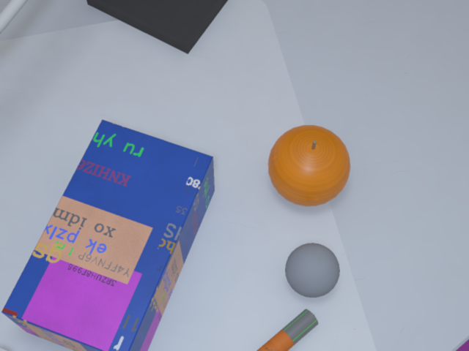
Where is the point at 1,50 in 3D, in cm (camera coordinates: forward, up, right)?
(59.9, 11.2, -20.6)

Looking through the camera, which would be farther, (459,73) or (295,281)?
(459,73)

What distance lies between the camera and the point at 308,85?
23.10 inches

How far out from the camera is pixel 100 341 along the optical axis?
42.8 cm

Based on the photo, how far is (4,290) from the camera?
1.660 feet

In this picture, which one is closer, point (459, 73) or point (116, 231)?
point (116, 231)

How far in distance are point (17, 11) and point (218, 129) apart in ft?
0.640

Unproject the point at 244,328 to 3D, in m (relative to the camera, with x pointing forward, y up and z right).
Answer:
(0.495, -0.113, 0.007)

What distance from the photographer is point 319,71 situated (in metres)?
0.593

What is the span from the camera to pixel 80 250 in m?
0.454

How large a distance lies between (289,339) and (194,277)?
3.38 inches

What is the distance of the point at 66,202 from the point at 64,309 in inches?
2.99

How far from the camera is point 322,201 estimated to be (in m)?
0.507

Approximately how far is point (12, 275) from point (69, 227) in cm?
8.5

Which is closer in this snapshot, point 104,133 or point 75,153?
point 104,133

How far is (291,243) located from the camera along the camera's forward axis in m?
0.524

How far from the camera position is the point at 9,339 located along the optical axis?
49.1cm
